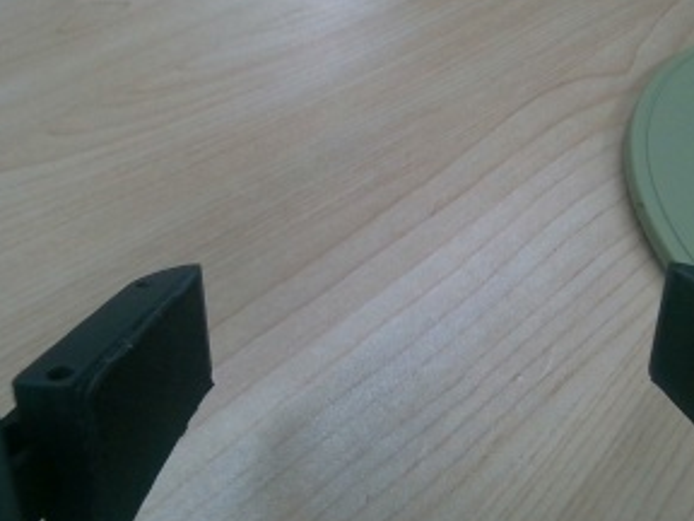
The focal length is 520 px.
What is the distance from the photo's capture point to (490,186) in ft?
0.574

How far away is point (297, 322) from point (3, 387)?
81 millimetres

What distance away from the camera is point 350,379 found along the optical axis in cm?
14.4

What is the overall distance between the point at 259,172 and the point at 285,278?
4.2cm

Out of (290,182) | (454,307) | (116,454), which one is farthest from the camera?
(290,182)

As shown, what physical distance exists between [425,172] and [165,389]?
12.2 cm

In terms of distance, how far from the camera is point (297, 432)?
5.42 inches

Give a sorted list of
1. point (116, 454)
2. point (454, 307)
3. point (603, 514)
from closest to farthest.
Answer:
1. point (116, 454)
2. point (603, 514)
3. point (454, 307)

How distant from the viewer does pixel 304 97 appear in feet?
0.643

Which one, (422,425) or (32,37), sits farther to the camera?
(32,37)

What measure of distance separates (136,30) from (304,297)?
14.2cm

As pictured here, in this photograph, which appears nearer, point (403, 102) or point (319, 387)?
point (319, 387)

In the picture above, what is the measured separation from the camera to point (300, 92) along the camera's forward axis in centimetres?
19.7

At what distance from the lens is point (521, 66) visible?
20.3 cm

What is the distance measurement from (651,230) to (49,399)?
0.164 m

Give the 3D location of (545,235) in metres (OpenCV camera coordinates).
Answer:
(0.064, -0.008, 0.165)

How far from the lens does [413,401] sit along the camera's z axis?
0.462 feet

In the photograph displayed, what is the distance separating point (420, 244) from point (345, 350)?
1.65 inches

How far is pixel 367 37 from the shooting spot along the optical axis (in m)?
0.212

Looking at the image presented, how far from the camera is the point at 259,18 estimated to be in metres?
0.219

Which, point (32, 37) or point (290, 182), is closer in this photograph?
point (290, 182)

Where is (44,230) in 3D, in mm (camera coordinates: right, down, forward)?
(-96, -10, 170)

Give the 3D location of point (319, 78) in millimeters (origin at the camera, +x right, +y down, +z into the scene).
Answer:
(-10, -70, 201)
